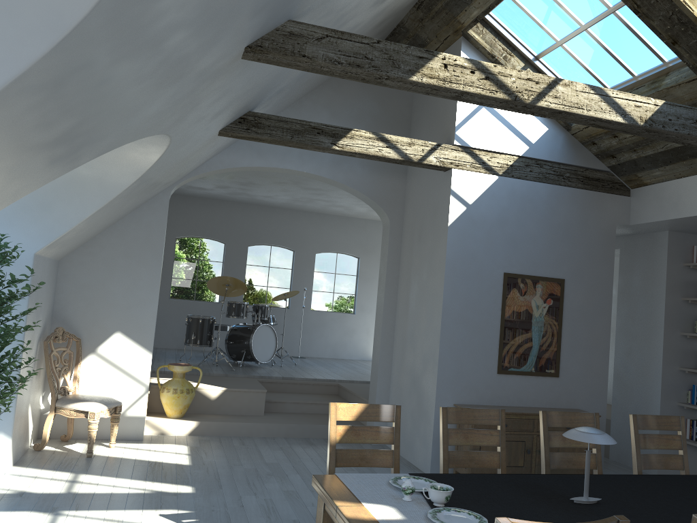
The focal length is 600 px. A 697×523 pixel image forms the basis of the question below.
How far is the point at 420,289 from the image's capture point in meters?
6.65

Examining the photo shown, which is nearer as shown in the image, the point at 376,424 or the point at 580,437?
the point at 580,437

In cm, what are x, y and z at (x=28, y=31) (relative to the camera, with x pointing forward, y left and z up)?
(206, 109, 78)

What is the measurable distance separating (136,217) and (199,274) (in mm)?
5365

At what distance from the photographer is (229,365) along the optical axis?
375 inches

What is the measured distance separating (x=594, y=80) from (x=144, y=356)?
18.0 feet

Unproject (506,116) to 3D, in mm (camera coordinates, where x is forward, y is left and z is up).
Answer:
(6381, -1666, 1529)

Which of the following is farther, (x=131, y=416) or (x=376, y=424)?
(x=376, y=424)

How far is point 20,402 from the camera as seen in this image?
517cm

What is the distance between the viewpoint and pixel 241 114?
18.1 ft

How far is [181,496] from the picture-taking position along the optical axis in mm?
4740

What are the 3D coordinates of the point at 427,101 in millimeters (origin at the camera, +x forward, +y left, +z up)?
(7004, -920, 1860)

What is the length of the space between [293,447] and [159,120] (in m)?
4.11

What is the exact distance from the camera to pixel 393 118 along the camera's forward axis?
7388 mm

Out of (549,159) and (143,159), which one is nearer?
(143,159)

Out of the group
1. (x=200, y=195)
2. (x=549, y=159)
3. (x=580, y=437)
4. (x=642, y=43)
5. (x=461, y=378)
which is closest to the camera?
(x=580, y=437)

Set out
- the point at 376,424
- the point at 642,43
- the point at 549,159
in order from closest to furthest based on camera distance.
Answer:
the point at 642,43, the point at 549,159, the point at 376,424

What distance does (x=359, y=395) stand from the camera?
7.74 m

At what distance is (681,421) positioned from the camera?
14.5 ft

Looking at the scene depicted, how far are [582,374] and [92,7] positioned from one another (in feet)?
19.6

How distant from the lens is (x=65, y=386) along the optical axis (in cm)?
591

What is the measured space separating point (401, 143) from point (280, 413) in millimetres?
3840

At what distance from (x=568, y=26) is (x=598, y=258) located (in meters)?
2.46
